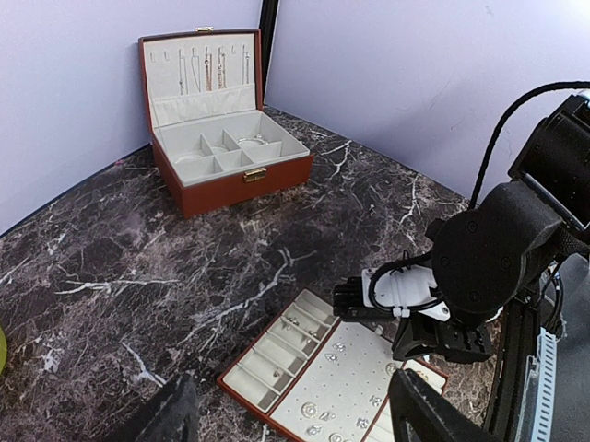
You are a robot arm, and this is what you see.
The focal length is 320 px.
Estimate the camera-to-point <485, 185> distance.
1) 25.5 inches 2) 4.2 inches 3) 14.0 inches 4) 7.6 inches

1

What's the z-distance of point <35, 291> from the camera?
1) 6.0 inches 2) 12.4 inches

2

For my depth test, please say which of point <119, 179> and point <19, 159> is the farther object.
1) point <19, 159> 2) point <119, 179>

2

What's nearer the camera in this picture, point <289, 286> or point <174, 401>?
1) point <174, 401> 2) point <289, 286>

1

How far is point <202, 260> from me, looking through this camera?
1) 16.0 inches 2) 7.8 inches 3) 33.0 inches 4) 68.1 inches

1

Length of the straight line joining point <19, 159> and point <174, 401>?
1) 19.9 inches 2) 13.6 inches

1

